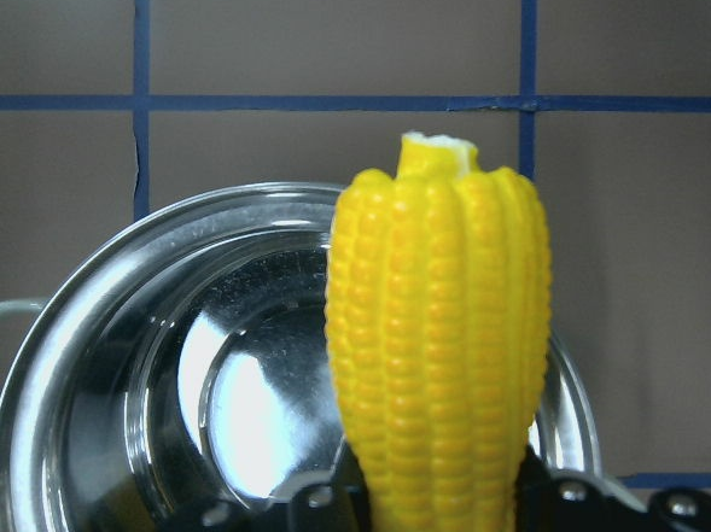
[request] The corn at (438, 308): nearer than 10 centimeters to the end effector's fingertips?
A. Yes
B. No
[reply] A.
